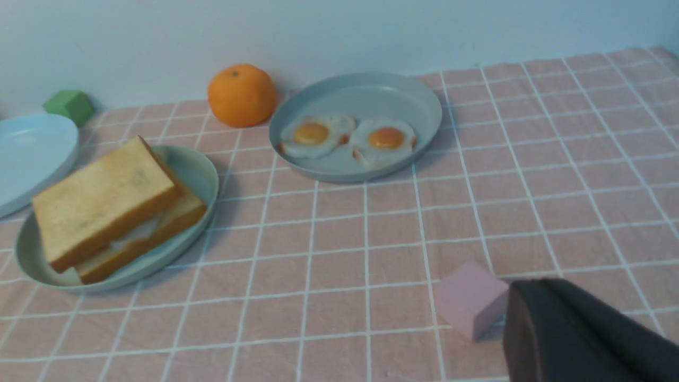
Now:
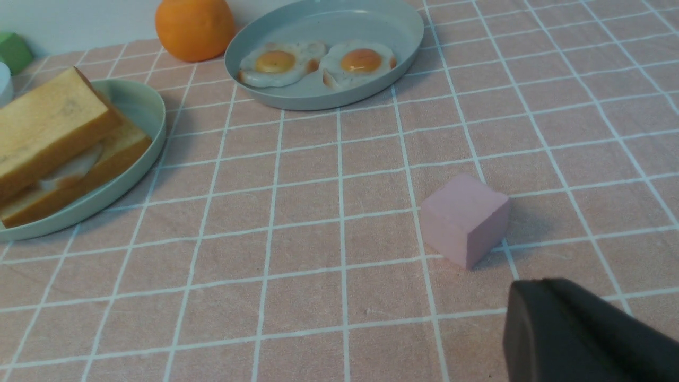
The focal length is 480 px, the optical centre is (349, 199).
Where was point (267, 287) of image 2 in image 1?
[304, 347]
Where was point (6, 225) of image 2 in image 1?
[83, 281]
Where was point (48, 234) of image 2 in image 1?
[117, 287]
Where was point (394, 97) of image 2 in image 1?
[414, 174]
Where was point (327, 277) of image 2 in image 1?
[354, 341]
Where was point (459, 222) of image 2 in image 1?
[466, 304]
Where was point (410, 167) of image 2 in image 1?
[426, 242]
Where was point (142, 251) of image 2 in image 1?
[198, 308]
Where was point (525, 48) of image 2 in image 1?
[530, 133]
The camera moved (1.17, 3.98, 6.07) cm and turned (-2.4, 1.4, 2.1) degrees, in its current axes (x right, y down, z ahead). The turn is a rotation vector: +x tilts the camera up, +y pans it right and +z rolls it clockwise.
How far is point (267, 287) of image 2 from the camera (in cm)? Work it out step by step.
Same point in image 1: (304, 347)
Lens distortion: small
Without the rotation = (304, 347) rotated by (2.4, -1.4, -2.1) degrees = (298, 327)
Parallax in y = 327 - 287 = 40 px
Pixels from centre = 327 - 199 = 128 px
Depth = (focal length × move down - pixels from centre × move ahead) / parallax = (480 × 3.98 - 128 × 6.07) / 40 = (1910.4 - 776.96) / 40 = 1133.44 / 40 = 28.3 cm
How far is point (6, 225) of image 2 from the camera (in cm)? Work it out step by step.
Same point in image 1: (83, 281)
Lens distortion: small
Without the rotation = (83, 281) rotated by (2.4, -1.4, -2.1) degrees = (72, 271)
Parallax in x = 72 - 6 = 66 px
Pixels from centre = 72 - 349 = -277 px
Depth = (focal length × move right - pixels from centre × move ahead) / parallax = (480 × 1.17 - (-277) × 6.07) / 66 = (561.6 - (-1681.39)) / 66 = 2242.99 / 66 = 34.0 cm
